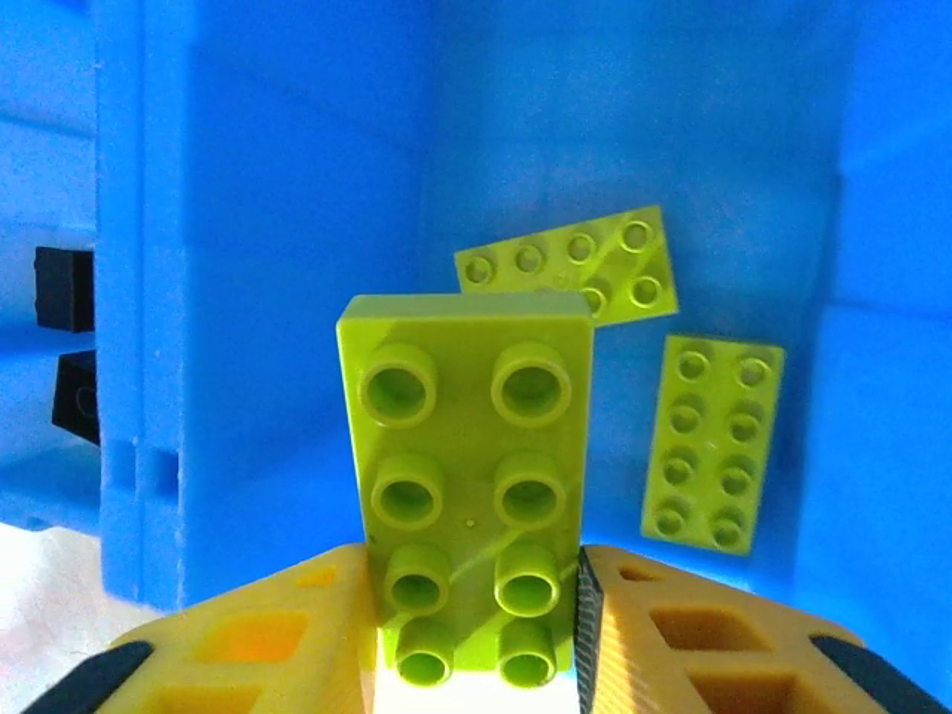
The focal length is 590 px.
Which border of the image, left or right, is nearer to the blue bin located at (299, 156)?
left

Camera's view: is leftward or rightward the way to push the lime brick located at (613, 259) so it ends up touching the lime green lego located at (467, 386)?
leftward

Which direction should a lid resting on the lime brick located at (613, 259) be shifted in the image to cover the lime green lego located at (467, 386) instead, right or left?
left

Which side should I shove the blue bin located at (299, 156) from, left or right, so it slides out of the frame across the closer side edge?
right

